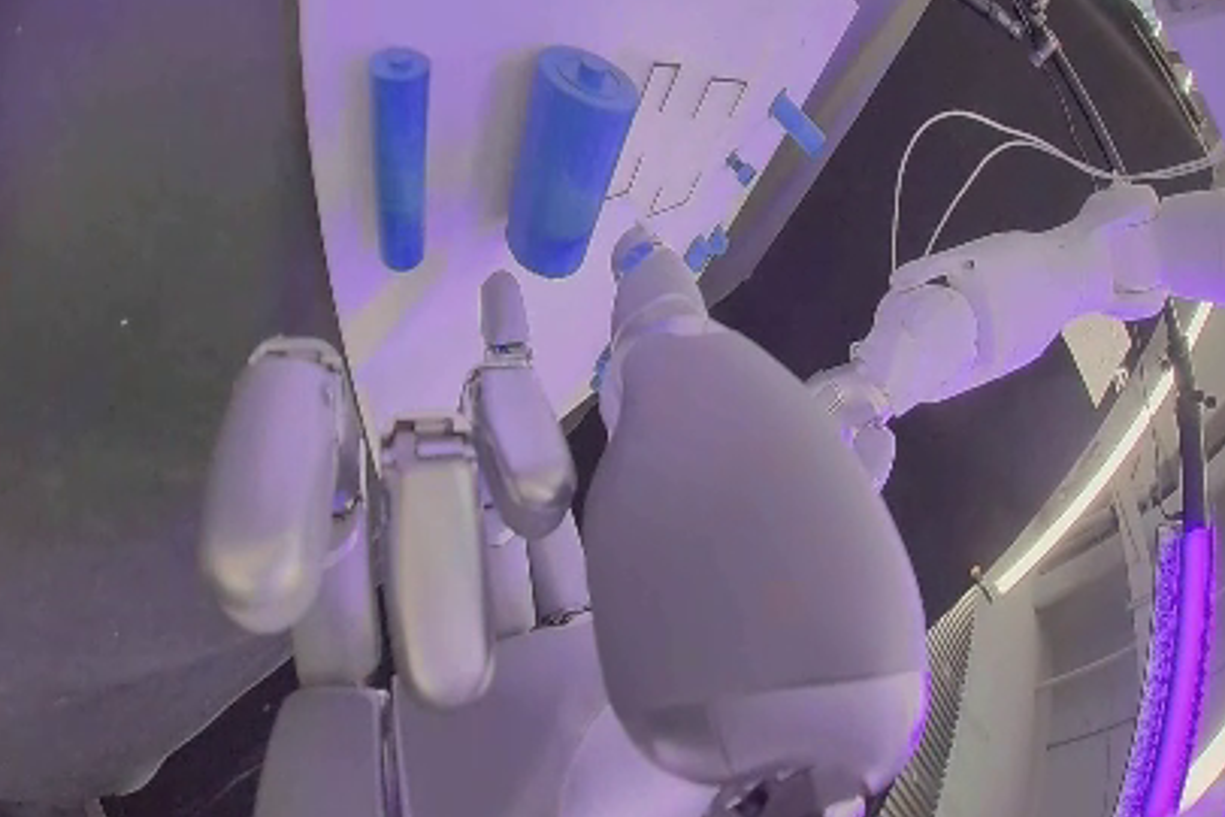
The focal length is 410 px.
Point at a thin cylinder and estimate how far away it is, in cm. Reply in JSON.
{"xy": [397, 155], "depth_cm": 8.4}
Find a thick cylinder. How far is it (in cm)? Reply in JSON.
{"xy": [570, 155], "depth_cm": 11.1}
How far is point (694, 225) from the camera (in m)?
0.311
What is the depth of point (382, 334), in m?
0.139
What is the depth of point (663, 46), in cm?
14.3
